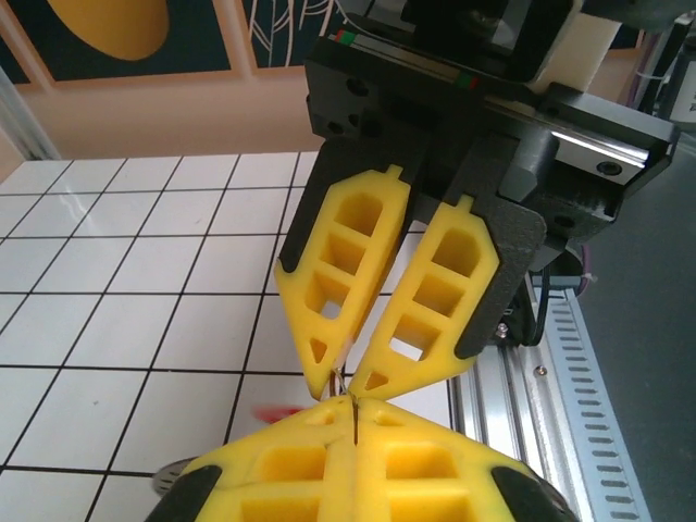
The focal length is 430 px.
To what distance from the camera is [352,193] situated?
11.5 centimetres

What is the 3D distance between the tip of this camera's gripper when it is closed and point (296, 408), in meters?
0.32

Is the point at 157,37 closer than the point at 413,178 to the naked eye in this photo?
No

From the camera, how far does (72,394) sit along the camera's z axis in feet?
1.40

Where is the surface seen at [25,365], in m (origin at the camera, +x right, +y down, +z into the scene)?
(-0.342, 0.109, 0.454)

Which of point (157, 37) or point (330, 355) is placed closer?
point (330, 355)

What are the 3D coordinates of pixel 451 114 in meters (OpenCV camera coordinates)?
(0.028, -0.039, 0.112)

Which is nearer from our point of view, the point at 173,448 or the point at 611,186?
the point at 611,186

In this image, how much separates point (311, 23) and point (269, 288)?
393mm

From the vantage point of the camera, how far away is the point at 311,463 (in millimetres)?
73

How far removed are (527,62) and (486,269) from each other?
0.06 m

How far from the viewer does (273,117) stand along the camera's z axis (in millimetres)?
720

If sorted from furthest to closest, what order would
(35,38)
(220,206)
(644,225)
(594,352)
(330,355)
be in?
1. (35,38)
2. (220,206)
3. (644,225)
4. (594,352)
5. (330,355)

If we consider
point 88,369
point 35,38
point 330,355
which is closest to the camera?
point 330,355

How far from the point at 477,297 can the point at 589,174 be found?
0.06 m

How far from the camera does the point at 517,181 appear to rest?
107 mm

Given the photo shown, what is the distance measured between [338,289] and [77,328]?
0.48m

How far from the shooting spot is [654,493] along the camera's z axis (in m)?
0.33

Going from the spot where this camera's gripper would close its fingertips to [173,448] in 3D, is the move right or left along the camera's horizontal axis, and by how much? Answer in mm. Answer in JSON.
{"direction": "left", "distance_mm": 155}

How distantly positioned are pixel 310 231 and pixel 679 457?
39.0cm

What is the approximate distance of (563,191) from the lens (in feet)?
0.42

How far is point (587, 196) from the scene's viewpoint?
126mm

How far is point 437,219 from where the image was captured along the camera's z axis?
0.11 m

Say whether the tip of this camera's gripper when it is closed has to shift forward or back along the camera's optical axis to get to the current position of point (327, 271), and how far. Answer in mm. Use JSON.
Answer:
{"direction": "forward", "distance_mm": 20}

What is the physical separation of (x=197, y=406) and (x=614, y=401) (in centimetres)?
37.9

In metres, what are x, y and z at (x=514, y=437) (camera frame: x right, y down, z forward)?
(0.143, 0.148, 0.362)

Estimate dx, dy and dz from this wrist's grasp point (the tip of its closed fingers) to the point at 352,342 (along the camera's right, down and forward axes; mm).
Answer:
(1, -11, 32)
